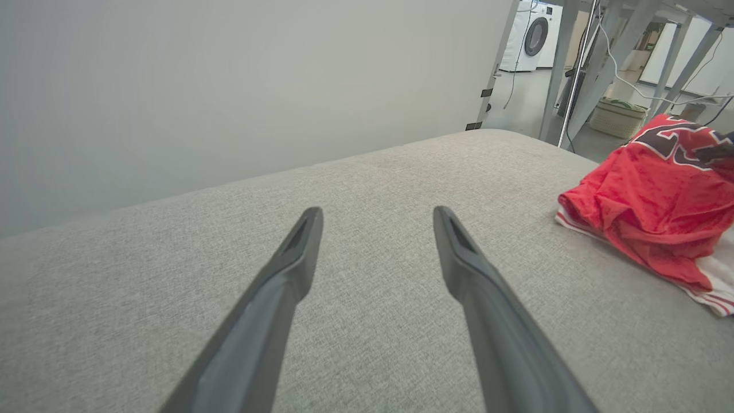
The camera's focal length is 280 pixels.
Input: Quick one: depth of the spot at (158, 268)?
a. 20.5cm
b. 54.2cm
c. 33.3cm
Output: a
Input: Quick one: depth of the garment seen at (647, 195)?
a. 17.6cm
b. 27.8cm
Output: b
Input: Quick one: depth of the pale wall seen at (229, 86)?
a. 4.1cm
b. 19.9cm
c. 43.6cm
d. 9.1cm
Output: c
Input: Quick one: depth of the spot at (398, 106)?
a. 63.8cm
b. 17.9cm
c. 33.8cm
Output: a
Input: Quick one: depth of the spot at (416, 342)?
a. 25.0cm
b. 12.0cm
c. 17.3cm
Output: c
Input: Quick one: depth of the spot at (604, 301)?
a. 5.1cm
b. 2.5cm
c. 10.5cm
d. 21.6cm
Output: d
